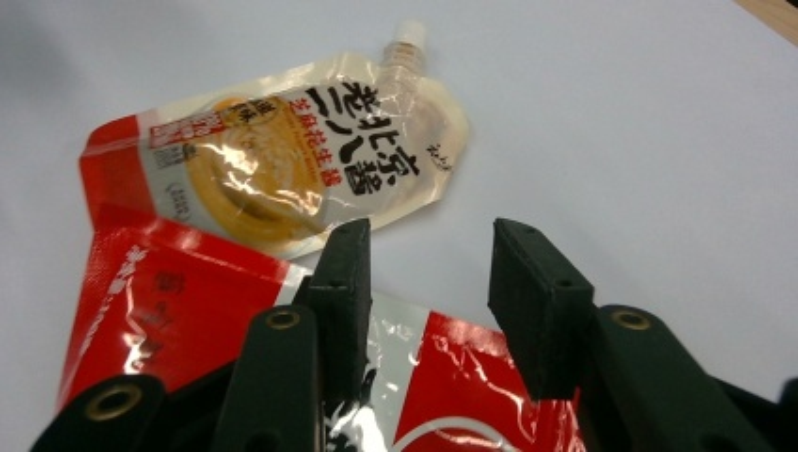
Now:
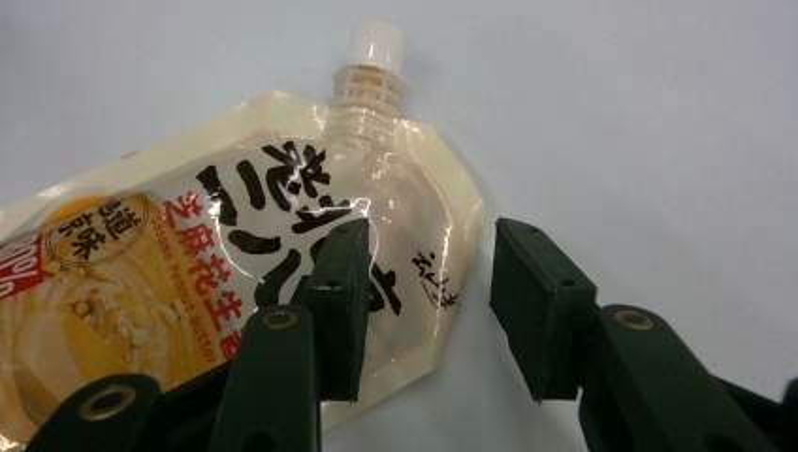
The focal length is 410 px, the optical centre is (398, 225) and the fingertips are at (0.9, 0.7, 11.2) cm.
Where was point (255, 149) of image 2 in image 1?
[337, 82]
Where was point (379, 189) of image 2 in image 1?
[408, 112]
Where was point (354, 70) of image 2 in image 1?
[397, 45]
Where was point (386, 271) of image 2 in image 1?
[411, 155]
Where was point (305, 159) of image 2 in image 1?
[365, 93]
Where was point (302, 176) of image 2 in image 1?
[362, 101]
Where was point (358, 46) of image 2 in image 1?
[399, 33]
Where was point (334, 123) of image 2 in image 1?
[383, 74]
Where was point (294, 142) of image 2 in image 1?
[359, 83]
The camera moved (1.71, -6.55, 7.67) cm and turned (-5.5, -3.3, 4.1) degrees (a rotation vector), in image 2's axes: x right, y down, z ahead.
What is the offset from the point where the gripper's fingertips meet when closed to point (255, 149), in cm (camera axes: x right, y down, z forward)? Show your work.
Match in image 1: (337, 82)
Lens distortion: small
Corrected for the turn = (337, 82) rotated by (5.5, 3.3, -4.1) degrees = (347, 42)
Shift in y = 42 - 149 = -107 px
Pixels from centre = 42 - 225 = -183 px
Depth = (focal length * move down - pixels from centre * move ahead) / shift = (410 * (-6.55) - (-183) * 7.67) / (-107) = (-2685.5 - (-1403.61)) / (-107) = -1281.89 / (-107) = 12.0 cm
Right of the camera = (x - centre x) * depth / focal length = (255 - 398) * 12.0 / 410 = -4.2 cm
Down from the camera = (y - centre y) * depth / focal length = (149 - 225) * 12.0 / 410 = -2.2 cm
From the fingertips = (right, down, depth) - fingertips = (-4.2, -2.2, 12.0) - (0.9, 0.7, 11.2) = (-5.1, -2.9, 0.8) cm
Would the fingertips close on that exact spot? no
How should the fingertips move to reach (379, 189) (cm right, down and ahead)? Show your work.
Match in image 1: (408, 112)
Lens distortion: small
Corrected for the turn = (408, 112) rotated by (5.5, 3.3, -4.1) degrees = (423, 67)
Shift in y = 67 - 189 = -122 px
Pixels from centre = 67 - 225 = -158 px
Depth = (focal length * move down - pixels from centre * move ahead) / shift = (410 * (-6.55) - (-158) * 7.67) / (-122) = (-2685.5 - (-1211.86)) / (-122) = -1473.64 / (-122) = 12.1 cm
Right of the camera = (x - centre x) * depth / focal length = (379 - 398) * 12.1 / 410 = -0.6 cm
Down from the camera = (y - centre y) * depth / focal length = (189 - 225) * 12.1 / 410 = -1.1 cm
From the fingertips = (right, down, depth) - fingertips = (-0.6, -1.1, 12.1) - (0.9, 0.7, 11.2) = (-1.5, -1.8, 0.9) cm
Would the fingertips close on that exact spot? maybe
